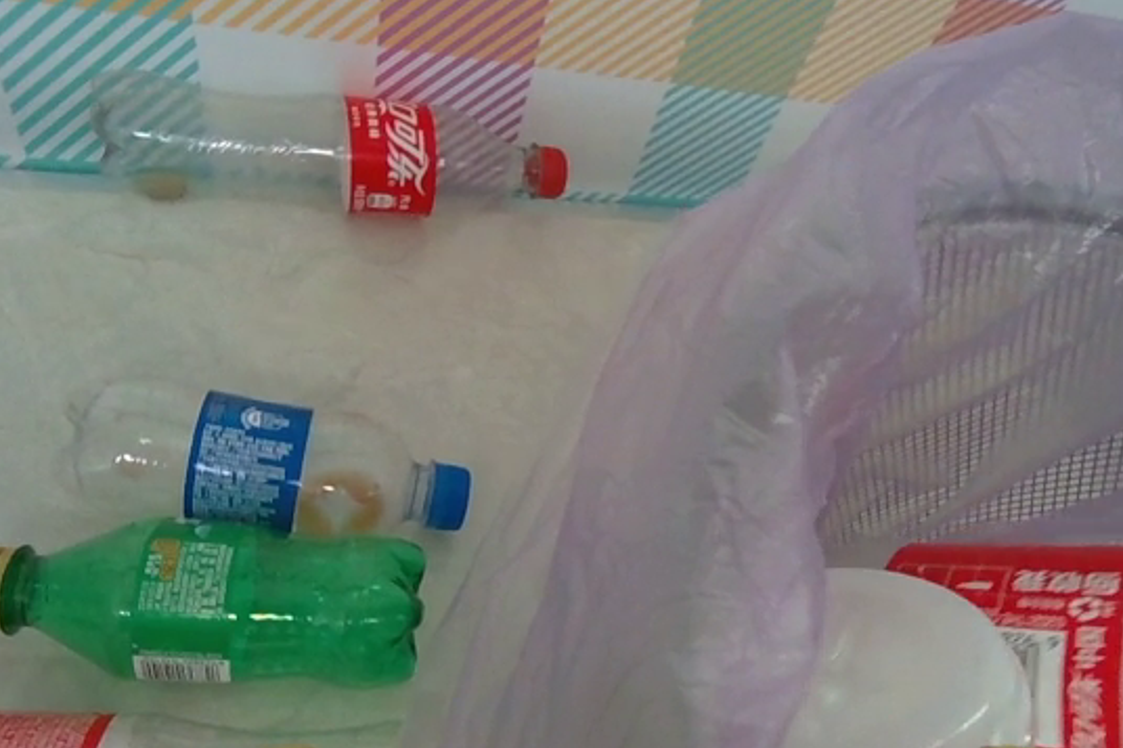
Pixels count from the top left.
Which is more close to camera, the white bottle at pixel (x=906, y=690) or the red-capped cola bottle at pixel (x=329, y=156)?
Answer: The white bottle
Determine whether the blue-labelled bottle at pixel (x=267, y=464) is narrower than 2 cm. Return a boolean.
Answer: False
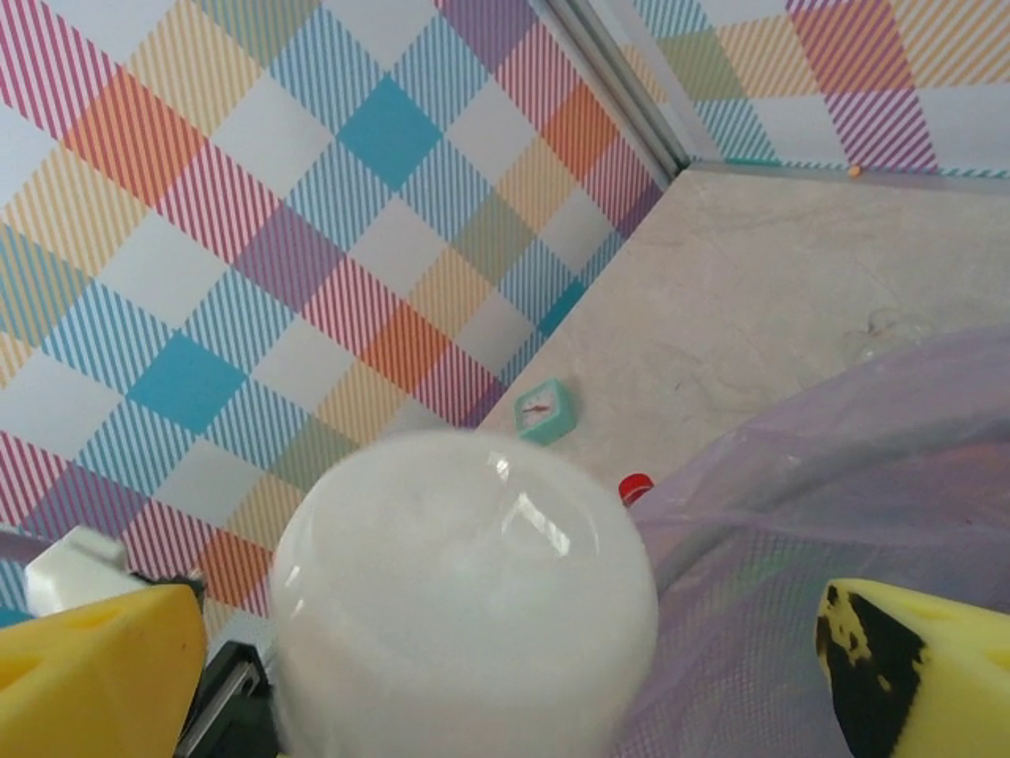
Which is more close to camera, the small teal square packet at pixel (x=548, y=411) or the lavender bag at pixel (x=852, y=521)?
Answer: The lavender bag
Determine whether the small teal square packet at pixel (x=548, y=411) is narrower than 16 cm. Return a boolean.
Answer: True
